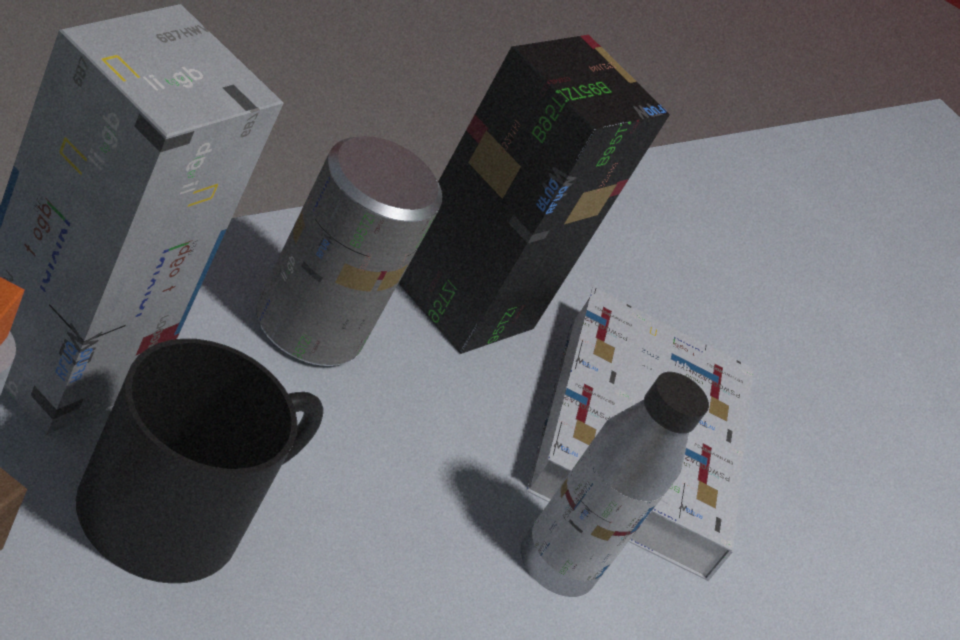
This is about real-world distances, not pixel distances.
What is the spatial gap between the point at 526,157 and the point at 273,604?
11.44 inches

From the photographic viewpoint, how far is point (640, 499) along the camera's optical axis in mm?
856

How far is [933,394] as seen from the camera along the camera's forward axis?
3.968 ft

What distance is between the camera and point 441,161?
98.12 inches

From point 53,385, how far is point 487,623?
251 millimetres

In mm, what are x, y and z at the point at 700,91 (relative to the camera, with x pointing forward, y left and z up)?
(3004, -395, 409)

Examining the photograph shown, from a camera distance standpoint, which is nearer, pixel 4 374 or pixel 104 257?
pixel 4 374

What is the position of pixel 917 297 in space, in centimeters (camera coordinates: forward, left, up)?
(129.9, -33.9, 1.7)

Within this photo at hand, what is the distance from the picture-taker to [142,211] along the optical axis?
74.2cm

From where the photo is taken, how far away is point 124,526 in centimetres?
77.7

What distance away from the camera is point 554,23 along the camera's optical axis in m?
2.950

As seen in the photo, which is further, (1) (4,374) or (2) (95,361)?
(2) (95,361)

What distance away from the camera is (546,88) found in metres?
0.921

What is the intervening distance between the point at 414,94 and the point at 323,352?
1692 millimetres

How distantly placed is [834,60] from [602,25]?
1.910 feet

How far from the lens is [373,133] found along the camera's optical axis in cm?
246.8
